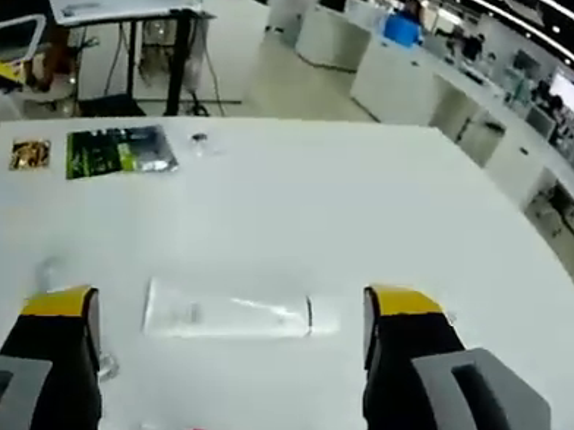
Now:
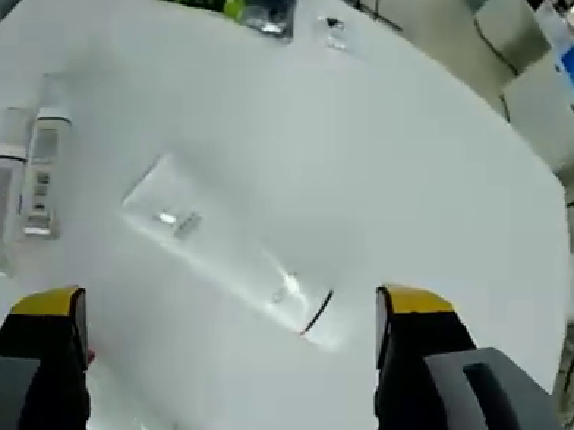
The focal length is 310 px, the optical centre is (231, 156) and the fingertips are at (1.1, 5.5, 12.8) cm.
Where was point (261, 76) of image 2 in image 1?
[177, 200]
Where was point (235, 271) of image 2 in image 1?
[242, 324]
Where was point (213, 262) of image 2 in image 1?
[226, 327]
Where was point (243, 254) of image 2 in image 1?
[241, 311]
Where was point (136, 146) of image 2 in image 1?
[127, 284]
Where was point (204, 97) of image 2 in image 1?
[148, 233]
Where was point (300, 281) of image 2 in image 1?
[286, 305]
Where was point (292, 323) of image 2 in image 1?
[298, 331]
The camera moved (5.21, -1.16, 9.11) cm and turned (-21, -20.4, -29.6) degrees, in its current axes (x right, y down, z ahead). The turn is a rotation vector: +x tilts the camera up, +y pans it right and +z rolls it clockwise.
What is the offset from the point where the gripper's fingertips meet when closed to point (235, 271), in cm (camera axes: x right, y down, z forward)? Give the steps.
In image 1: (242, 324)
Lens distortion: too large to triangulate
Depth by eye ≈ 21.5 cm
Right of the camera ≈ 0.3 cm
Down from the camera ≈ 8.4 cm
Offset = (right, down, depth) - fingertips = (0.3, 8.4, 21.5) - (1.1, 5.5, 12.8) = (-0.8, 2.9, 8.7) cm
Between the fingers? no
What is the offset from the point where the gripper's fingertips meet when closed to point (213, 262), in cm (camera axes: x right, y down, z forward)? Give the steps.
In image 1: (226, 327)
Lens distortion: too large to triangulate
Depth by eye ≈ 21.4 cm
Right of the camera ≈ -1.3 cm
Down from the camera ≈ 7.6 cm
Offset = (right, down, depth) - fingertips = (-1.3, 7.6, 21.4) - (1.1, 5.5, 12.8) = (-2.4, 2.1, 8.6) cm
Between the fingers? no
